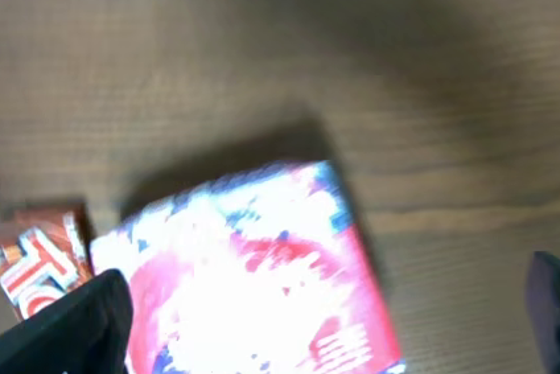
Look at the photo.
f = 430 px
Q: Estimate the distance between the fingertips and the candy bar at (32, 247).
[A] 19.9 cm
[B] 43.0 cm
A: A
